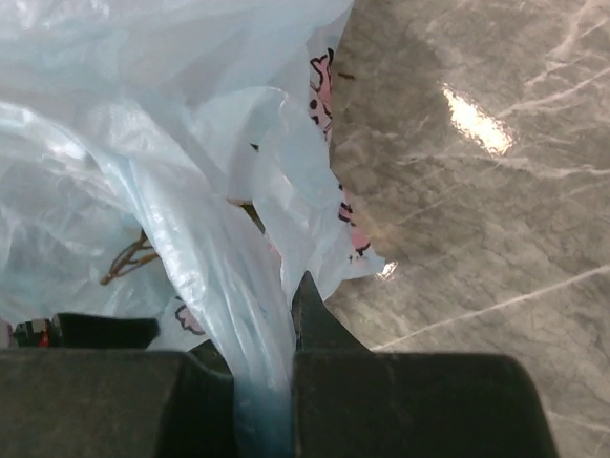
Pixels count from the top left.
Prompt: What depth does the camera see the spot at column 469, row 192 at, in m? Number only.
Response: 0.262

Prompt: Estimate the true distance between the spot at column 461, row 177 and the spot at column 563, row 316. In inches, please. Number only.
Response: 4.0

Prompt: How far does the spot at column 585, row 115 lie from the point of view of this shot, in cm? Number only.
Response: 23.0

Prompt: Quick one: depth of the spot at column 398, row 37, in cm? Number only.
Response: 28.2

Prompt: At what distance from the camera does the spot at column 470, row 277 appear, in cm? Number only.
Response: 26.3

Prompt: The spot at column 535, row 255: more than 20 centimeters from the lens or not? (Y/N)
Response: Y.

